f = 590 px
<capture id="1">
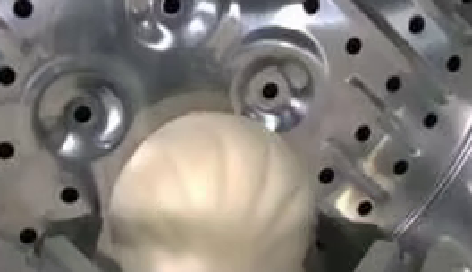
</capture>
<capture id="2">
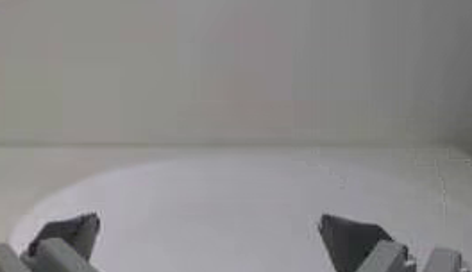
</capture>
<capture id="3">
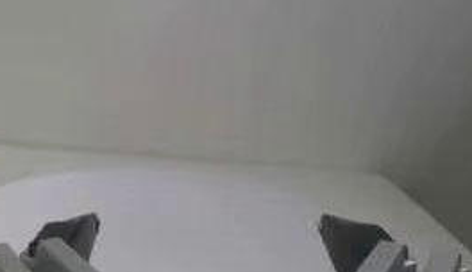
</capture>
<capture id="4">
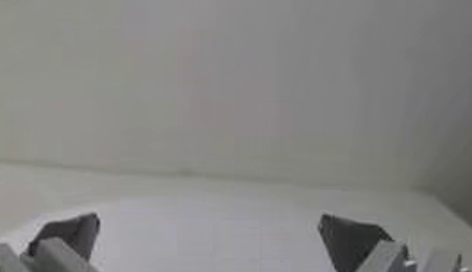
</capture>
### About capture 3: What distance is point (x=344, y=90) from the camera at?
About 68.5cm.

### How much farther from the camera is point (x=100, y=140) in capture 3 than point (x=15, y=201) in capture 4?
13.3cm.

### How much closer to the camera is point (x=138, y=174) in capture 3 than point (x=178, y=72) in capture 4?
9.3cm.

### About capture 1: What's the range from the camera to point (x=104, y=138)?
About 22.0cm.

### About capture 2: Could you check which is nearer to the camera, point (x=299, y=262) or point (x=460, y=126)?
Point (x=299, y=262).

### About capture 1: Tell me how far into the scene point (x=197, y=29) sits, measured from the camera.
About 21.7cm.

